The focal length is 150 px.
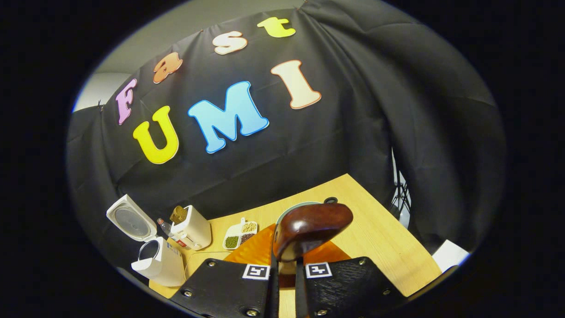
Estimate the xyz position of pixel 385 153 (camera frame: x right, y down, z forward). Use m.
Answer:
(0.546, -0.034, 0.650)

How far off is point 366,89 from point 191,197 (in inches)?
46.20

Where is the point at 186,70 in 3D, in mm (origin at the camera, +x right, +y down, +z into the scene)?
(-541, -566, 547)

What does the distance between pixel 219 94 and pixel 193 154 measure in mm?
372

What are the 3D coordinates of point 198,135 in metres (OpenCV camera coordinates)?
(-0.429, -0.135, 0.663)

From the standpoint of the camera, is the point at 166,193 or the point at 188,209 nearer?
the point at 188,209

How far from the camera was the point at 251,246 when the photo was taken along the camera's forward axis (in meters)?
0.091

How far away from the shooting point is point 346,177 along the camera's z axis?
62.3cm

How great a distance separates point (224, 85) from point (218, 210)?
0.781 meters

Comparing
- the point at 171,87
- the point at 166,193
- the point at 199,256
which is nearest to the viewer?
the point at 199,256

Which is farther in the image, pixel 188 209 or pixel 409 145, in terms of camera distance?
pixel 188 209

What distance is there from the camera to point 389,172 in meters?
0.676

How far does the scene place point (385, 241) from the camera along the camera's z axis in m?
0.258

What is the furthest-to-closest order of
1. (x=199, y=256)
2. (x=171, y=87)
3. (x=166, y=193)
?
(x=166, y=193) → (x=171, y=87) → (x=199, y=256)

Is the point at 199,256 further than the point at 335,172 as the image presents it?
No

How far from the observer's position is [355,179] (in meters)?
0.730

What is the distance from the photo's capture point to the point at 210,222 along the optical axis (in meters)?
0.695

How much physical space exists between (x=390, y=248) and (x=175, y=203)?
105.8 centimetres

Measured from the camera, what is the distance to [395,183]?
698 mm

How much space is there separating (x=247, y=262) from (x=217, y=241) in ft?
2.034

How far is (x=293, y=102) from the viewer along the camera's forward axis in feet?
2.217

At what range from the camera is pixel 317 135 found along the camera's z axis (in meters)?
0.708

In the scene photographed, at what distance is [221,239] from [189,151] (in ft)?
1.697
